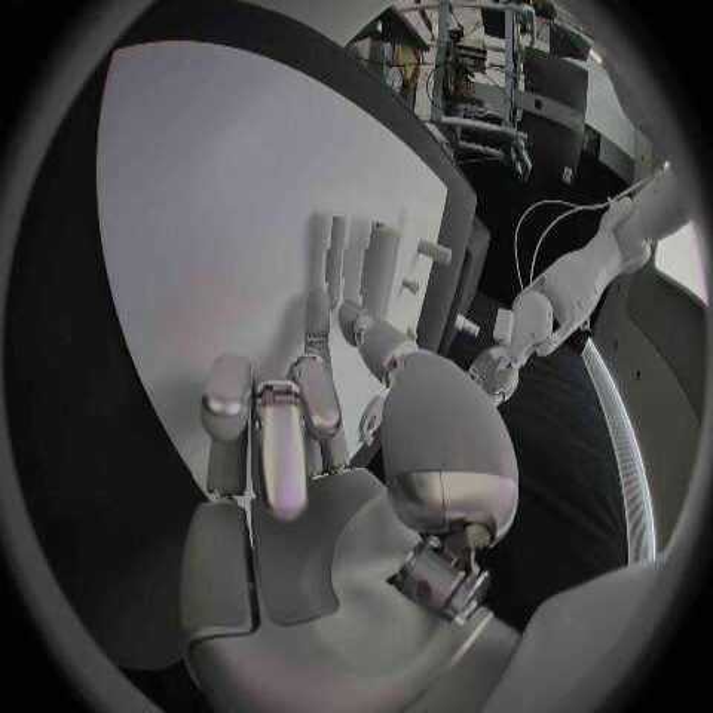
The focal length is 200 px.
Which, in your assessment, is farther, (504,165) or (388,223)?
(504,165)

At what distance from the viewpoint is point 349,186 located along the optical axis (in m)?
0.119

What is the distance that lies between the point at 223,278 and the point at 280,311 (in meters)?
0.040

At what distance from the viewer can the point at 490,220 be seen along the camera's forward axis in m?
2.216

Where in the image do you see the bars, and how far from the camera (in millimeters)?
(381, 265), 141 millimeters

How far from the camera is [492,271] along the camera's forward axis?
2504mm

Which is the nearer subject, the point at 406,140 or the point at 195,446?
the point at 195,446

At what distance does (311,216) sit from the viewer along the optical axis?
10.7 centimetres

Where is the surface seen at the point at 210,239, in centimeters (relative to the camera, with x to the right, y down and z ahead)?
(-6.3, -4.2, 7.0)

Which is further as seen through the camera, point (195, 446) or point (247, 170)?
point (195, 446)

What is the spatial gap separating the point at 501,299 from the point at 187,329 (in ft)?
11.478

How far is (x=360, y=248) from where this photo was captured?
5.97 inches

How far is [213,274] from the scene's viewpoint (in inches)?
3.04

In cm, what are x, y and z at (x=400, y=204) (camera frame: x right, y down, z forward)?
(4.8, -11.8, 17.0)

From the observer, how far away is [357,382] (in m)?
0.242

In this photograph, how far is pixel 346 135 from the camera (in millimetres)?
99

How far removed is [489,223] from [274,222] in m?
3.340

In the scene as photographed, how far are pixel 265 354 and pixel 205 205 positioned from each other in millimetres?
77
